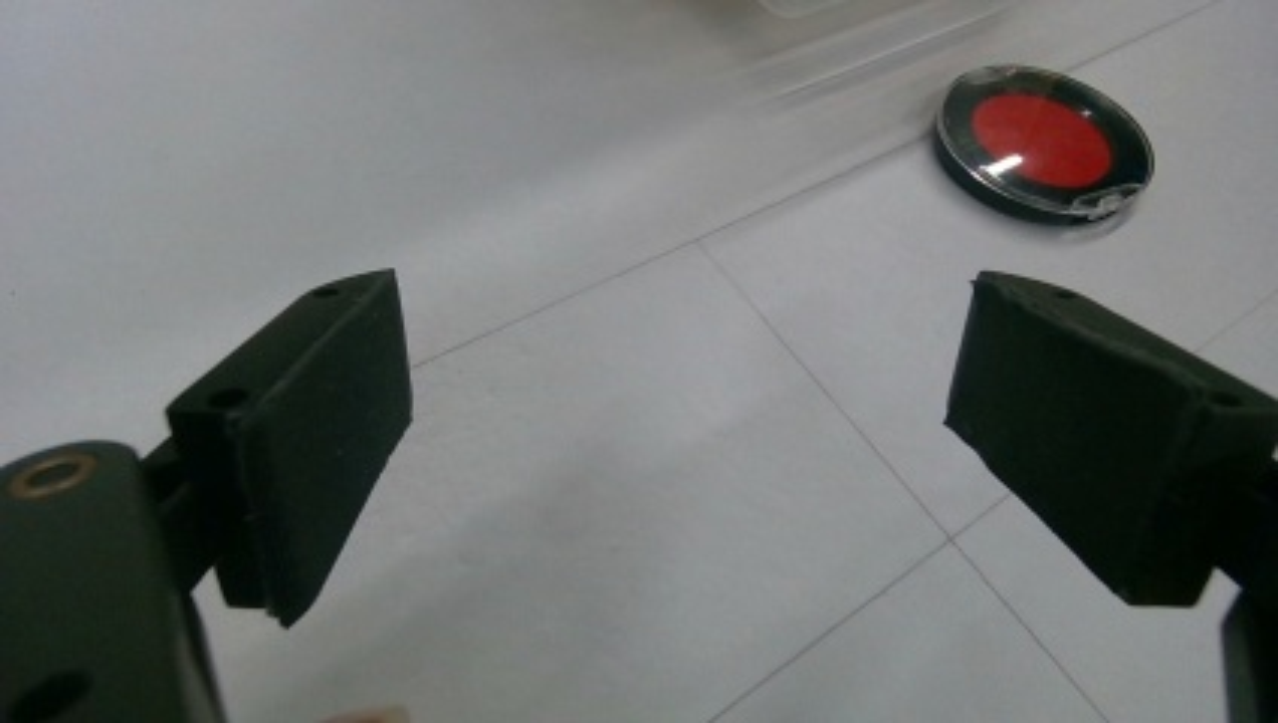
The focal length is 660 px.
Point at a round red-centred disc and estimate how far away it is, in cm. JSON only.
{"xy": [1026, 128], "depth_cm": 19.4}
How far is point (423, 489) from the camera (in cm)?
13.4
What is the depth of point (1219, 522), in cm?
6.6
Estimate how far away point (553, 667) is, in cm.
11.8
